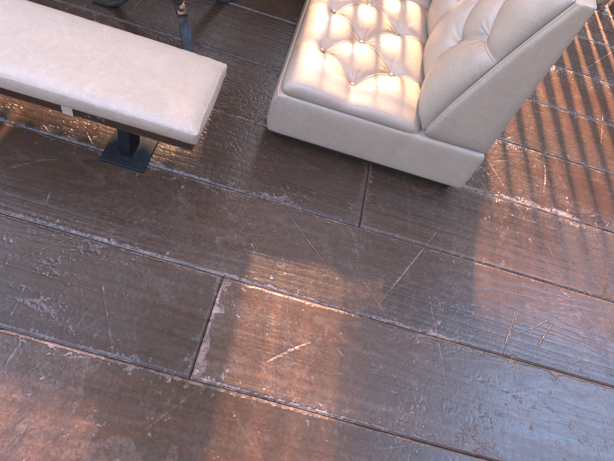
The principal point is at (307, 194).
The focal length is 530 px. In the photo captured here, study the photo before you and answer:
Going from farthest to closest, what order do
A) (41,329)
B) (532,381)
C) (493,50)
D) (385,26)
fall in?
(385,26) → (532,381) → (493,50) → (41,329)

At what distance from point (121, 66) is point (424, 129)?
3.23 feet

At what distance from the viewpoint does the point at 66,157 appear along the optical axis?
175 centimetres

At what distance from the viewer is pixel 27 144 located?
1.75m

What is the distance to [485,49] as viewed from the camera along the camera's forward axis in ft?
5.13

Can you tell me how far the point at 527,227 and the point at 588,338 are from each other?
44 centimetres

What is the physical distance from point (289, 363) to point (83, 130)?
3.45 ft

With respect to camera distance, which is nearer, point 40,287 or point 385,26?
point 40,287

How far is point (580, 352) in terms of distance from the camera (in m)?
1.78

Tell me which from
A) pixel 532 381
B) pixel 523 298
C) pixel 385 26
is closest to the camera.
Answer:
pixel 532 381

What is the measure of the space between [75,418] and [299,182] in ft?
3.29

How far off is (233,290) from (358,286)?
41 centimetres

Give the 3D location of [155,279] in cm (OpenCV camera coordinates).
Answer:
(-45, 25, 159)

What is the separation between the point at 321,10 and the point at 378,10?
0.24 m

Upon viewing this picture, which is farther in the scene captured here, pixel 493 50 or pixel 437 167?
pixel 437 167

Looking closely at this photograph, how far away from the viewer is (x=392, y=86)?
1.83 meters

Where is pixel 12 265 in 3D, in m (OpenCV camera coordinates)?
(-0.84, 0.20, 1.52)

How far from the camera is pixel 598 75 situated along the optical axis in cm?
271

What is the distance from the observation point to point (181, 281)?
1.60 metres

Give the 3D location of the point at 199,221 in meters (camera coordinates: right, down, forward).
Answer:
(-0.35, 0.09, 1.73)

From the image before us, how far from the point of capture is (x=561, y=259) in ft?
6.50

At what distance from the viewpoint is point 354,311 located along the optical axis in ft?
5.50
